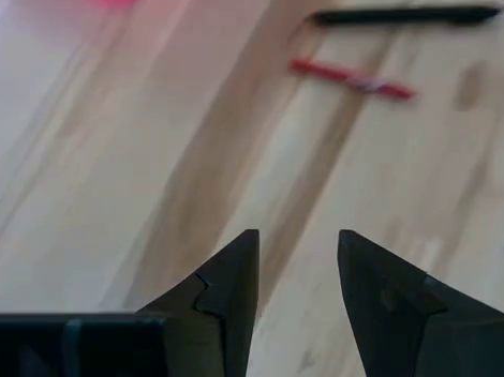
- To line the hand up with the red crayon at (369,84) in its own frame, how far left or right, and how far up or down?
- 54 mm to the right and 41 mm up
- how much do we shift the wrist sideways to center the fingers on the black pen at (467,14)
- 126 mm to the right
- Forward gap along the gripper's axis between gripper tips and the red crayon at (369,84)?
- About 145 mm
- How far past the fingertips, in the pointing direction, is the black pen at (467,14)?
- About 174 mm
